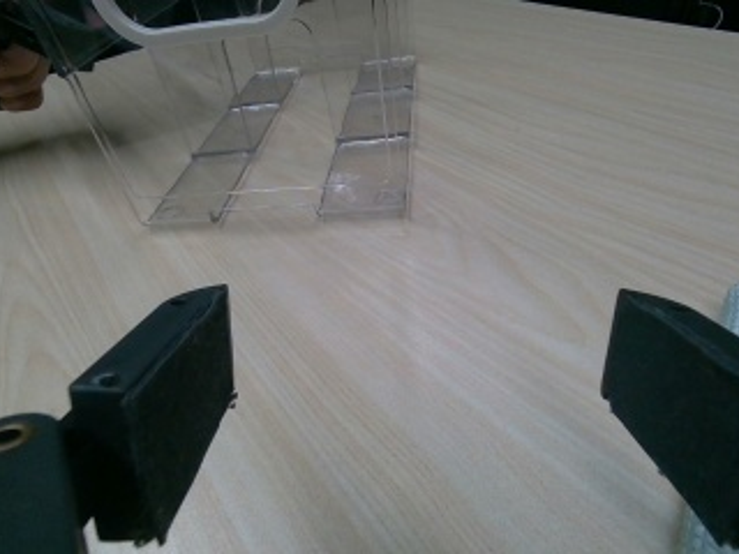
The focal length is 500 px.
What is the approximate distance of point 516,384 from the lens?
0.172 m

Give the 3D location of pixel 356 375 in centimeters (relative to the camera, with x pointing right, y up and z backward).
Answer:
(-0.5, -3.6, -18.3)

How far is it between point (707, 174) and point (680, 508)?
0.188 m

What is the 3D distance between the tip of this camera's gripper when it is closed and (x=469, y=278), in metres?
0.109

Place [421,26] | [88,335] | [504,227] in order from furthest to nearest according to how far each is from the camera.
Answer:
[421,26]
[504,227]
[88,335]

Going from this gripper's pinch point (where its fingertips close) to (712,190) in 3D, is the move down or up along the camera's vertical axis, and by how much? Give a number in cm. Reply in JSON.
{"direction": "up", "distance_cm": 4.9}

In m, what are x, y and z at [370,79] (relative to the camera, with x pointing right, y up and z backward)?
(0.001, 0.163, -0.414)

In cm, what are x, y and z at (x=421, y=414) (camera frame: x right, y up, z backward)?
(1.7, -4.6, -16.7)

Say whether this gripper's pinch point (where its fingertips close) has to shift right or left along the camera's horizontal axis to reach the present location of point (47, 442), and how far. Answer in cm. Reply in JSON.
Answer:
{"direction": "left", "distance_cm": 4.7}

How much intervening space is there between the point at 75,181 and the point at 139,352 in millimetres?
314

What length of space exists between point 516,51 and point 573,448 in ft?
1.220

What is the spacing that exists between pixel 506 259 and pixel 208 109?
29.2 centimetres

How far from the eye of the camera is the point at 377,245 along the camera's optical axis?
0.240m

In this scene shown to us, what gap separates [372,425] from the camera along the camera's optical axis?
16.6cm

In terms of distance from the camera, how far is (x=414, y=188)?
27.6 centimetres

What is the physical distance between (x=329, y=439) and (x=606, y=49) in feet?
1.308

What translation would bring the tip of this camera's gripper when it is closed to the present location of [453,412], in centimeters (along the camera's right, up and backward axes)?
(1.9, -3.8, -5.4)

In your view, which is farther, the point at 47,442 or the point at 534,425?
the point at 534,425

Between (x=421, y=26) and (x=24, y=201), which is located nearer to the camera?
(x=24, y=201)

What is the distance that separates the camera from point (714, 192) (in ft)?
0.796

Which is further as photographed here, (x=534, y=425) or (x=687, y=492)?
(x=534, y=425)

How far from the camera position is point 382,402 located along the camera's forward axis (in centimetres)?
17.2

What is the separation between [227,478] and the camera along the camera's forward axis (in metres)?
0.157

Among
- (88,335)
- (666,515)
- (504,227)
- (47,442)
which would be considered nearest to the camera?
(47,442)

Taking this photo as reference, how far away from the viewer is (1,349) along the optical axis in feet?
0.701

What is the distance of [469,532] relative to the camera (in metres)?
0.137
